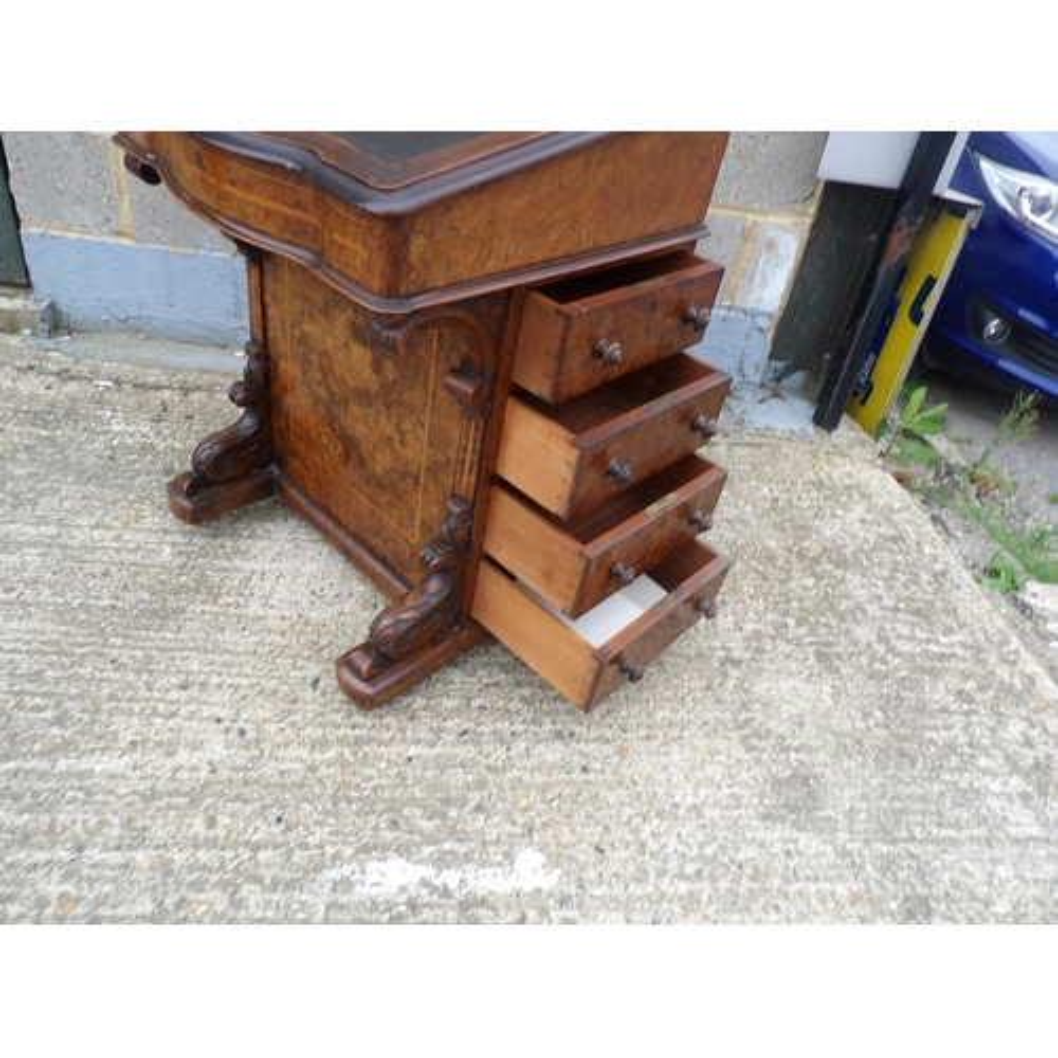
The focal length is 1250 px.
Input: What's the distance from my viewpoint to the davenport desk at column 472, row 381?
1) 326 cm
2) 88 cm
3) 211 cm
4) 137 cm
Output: 4
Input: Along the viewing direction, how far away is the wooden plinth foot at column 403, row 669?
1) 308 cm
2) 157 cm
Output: 2
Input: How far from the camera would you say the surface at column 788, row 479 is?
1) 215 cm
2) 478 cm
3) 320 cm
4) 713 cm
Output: 1
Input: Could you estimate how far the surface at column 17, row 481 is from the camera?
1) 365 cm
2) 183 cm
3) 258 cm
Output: 2
